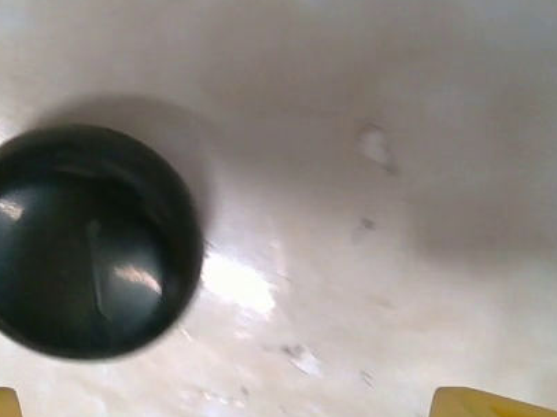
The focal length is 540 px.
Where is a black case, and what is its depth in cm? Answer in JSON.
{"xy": [74, 240], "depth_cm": 9.8}
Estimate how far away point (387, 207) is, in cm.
11.4
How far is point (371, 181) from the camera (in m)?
0.112
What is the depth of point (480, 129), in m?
0.107
